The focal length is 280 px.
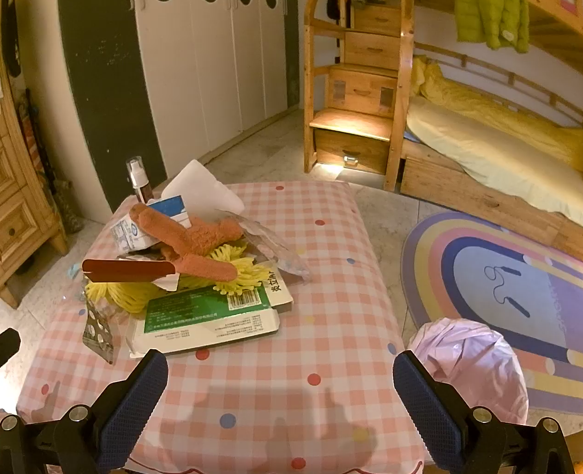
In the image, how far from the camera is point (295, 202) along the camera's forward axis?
0.488 metres

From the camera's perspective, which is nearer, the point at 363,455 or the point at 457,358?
the point at 363,455

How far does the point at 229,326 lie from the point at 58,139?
4.393ft

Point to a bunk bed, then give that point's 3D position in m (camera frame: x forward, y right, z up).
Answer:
(507,155), at (1.026, 1.013, 0.423)

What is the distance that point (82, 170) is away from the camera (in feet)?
3.284

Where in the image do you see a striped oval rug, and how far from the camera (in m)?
(520,294), 0.837 m

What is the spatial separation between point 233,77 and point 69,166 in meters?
1.141

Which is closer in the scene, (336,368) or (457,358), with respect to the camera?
(336,368)

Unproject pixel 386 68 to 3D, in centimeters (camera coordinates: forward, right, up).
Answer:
(160.5, 63.5, 115.6)

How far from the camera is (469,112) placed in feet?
5.326

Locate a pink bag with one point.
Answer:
(467, 366)

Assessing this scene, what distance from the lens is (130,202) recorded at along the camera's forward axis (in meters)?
0.525

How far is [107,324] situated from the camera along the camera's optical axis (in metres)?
0.285

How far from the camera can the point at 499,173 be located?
1026mm

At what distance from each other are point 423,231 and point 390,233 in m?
0.157

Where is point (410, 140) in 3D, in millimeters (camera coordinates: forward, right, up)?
(1203, 551, 463)

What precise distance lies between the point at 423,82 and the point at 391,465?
6.900 feet

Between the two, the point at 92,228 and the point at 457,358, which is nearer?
the point at 457,358

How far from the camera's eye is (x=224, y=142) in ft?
5.852

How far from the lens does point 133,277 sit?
0.192 metres
